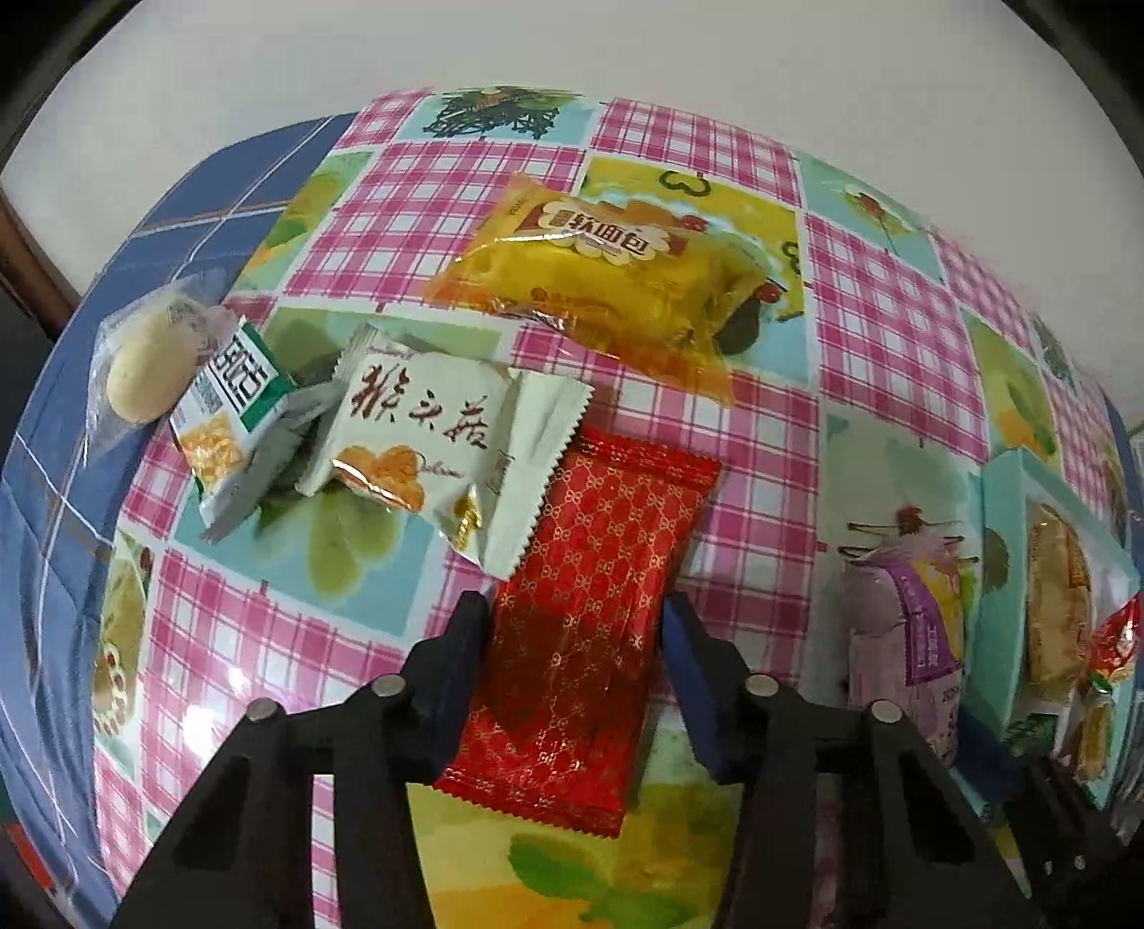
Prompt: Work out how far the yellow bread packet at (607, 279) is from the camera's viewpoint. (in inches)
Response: 5 inches

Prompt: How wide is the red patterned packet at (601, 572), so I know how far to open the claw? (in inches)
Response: 2 inches

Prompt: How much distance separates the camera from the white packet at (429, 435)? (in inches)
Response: 5 inches

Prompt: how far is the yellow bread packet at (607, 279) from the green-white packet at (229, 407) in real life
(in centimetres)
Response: 13 centimetres

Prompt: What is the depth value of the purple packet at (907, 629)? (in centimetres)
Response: 10 centimetres

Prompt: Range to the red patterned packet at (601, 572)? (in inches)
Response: 5 inches

